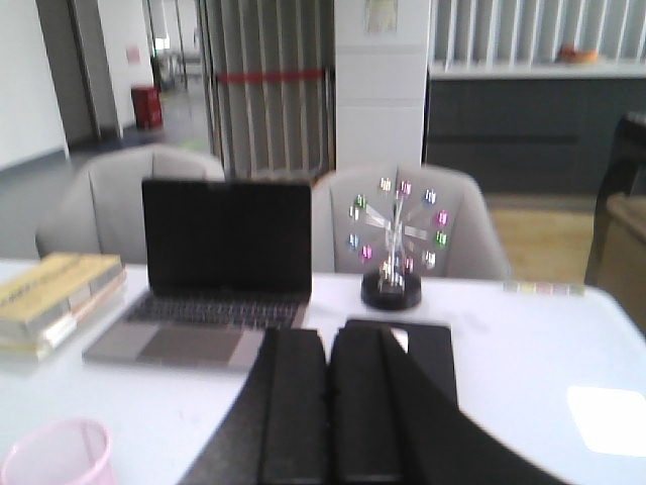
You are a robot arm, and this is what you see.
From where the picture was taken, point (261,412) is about 8.5 cm away.
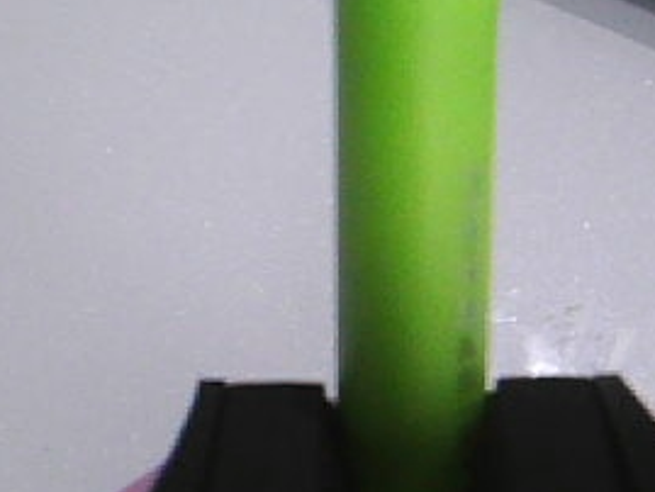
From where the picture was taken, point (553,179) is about 31.5 cm away.
